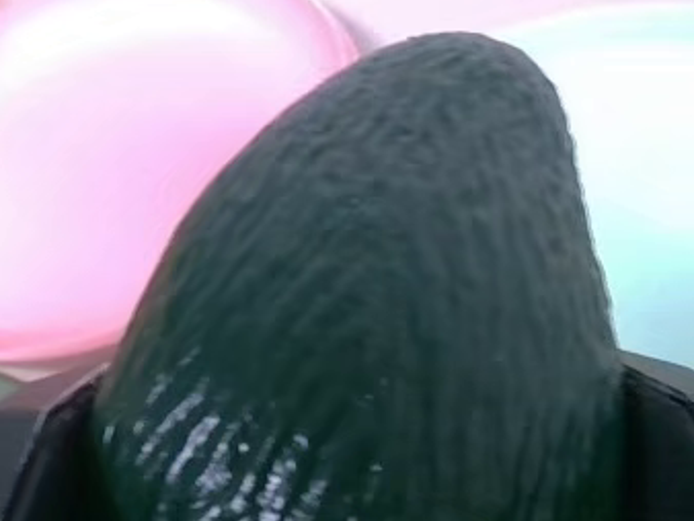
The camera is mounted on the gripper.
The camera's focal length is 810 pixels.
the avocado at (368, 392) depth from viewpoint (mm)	68
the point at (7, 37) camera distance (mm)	327
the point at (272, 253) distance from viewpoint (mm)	76
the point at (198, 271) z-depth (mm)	78
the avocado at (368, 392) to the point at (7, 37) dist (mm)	313
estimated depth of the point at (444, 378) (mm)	70
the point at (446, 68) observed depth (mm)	100
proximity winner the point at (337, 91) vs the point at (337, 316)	point at (337, 316)
